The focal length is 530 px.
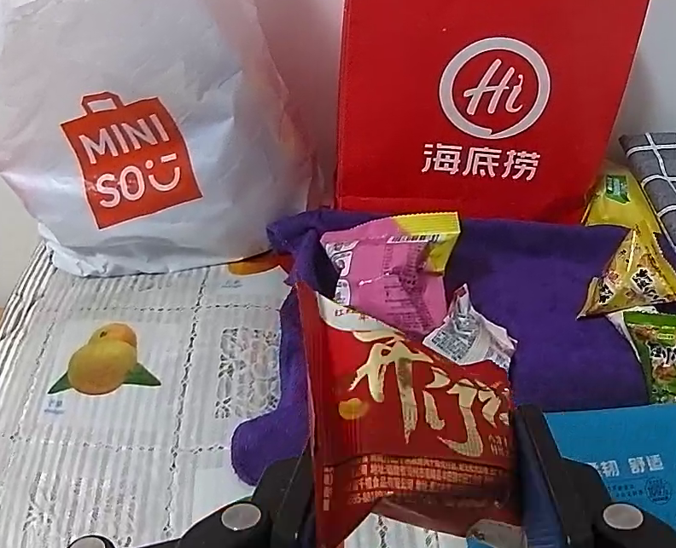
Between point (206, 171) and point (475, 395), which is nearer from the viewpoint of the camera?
point (475, 395)

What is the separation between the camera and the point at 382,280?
337mm

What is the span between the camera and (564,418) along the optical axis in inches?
10.07

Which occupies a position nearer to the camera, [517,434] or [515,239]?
[517,434]

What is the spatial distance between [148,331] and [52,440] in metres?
0.111

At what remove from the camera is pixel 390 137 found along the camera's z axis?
1.281ft

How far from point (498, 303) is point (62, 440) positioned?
1.112 ft

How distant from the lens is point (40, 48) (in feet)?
0.894

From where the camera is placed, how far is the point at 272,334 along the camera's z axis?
376 millimetres

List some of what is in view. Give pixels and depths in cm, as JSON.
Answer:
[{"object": "red paper bag", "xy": [491, 68], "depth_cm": 34.6}, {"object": "crinkly dark-red foil snack packet", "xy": [410, 426], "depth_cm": 9.0}]

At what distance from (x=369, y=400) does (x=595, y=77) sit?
1.187ft

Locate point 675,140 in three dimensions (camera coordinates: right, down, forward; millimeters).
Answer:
(353, -148, 462)

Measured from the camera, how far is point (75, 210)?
367mm

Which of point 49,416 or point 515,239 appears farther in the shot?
point 515,239

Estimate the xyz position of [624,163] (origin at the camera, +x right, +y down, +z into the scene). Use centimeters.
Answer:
(30.0, -12.1, 49.0)

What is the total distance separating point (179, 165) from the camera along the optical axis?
1.164 ft

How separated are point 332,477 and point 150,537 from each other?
0.774ft

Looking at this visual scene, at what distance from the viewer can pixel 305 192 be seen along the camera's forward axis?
441 millimetres
